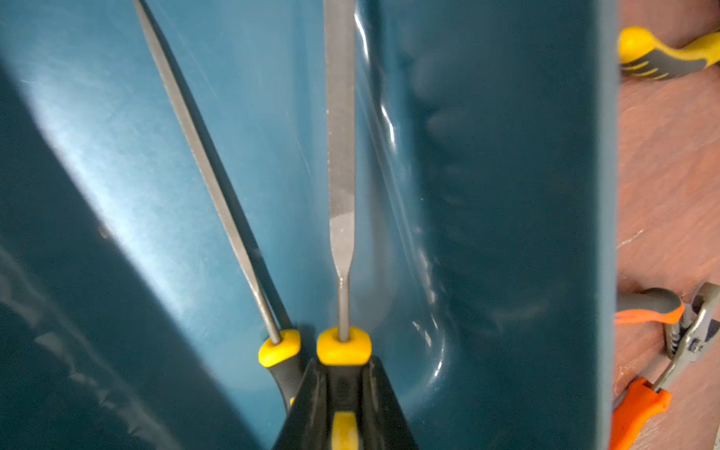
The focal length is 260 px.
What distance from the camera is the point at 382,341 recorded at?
128 mm

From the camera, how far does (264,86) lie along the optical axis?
8.2 cm

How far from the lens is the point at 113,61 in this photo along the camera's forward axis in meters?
0.070

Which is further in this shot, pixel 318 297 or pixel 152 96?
pixel 318 297

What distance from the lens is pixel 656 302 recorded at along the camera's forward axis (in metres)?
0.190

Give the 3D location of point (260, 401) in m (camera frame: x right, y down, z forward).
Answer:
(-0.044, 0.072, 0.114)

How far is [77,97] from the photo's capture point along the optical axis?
0.227 feet

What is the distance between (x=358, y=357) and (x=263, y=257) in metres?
0.049

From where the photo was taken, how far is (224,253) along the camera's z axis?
93 mm

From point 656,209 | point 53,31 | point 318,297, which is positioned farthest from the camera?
point 656,209

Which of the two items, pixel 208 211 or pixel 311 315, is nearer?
pixel 208 211

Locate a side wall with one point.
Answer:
[511, 196]

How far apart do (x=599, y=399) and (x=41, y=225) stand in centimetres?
16.2

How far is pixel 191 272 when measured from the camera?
0.091 m

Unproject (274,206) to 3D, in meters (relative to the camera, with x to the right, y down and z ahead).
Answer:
(-0.031, -0.006, 0.094)

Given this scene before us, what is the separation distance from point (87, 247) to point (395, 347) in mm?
126

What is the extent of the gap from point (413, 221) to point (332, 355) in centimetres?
6.3

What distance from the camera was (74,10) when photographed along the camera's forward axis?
0.213 ft
